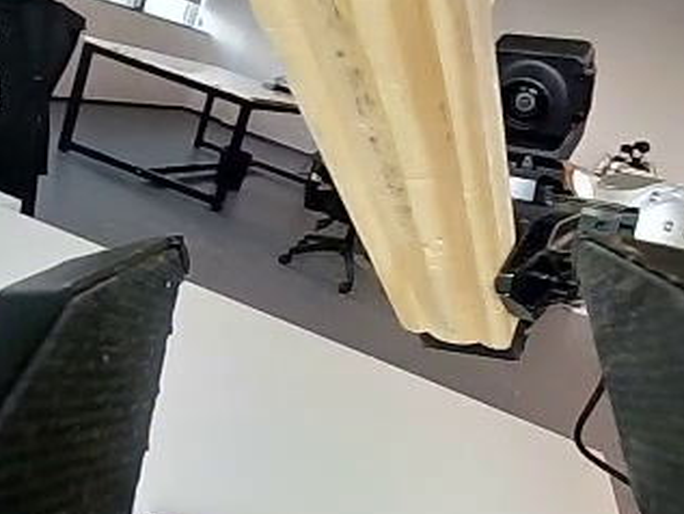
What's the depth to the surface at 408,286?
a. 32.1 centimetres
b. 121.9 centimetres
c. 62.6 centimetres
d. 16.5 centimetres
d. 16.5 centimetres
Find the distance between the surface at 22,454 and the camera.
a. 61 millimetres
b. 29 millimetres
a. 61 millimetres
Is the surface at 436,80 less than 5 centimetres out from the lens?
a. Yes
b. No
b. No
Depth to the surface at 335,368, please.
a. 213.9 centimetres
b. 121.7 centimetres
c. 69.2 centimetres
c. 69.2 centimetres
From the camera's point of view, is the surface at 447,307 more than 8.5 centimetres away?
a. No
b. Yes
b. Yes
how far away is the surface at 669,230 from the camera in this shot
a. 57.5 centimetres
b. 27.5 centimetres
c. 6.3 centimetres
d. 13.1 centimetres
b. 27.5 centimetres
